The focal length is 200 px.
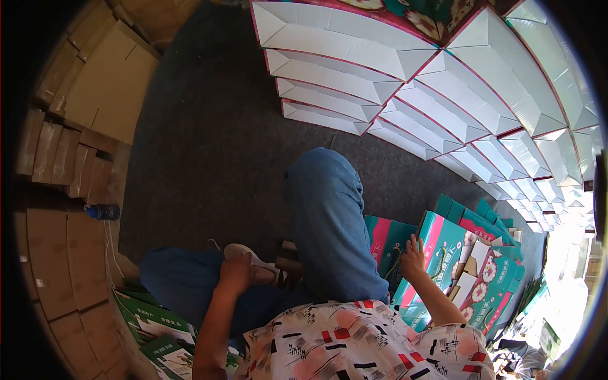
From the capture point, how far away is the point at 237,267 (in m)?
0.411

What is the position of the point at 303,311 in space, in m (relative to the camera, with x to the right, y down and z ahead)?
(-0.015, 0.190, 0.290)

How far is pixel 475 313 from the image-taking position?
1.604 feet

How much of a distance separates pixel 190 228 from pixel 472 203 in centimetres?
130.2

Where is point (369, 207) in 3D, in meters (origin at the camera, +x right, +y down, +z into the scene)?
(0.219, 0.032, 0.721)

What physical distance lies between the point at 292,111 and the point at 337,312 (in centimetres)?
65.2

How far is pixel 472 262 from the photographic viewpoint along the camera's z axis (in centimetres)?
53.2

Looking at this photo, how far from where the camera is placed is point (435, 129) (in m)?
0.528

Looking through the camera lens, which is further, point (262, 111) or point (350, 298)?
point (262, 111)

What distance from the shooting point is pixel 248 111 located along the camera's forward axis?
70.8 cm

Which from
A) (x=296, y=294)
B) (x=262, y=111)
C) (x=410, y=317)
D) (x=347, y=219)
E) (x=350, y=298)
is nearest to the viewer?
(x=347, y=219)

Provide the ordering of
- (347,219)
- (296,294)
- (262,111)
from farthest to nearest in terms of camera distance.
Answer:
1. (262,111)
2. (296,294)
3. (347,219)

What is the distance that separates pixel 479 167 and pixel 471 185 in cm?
22.6

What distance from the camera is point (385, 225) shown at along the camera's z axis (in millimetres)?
638

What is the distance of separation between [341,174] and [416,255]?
393 mm

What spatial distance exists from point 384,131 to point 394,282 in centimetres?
57.3

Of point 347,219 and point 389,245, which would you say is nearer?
point 347,219

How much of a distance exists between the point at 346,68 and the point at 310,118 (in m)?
0.324

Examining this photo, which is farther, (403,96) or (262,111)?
(262,111)

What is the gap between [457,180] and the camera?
2.530ft

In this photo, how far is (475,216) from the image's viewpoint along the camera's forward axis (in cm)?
60.4

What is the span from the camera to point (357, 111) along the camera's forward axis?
567mm

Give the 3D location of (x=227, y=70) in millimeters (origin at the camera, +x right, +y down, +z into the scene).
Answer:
(-396, -604, 706)
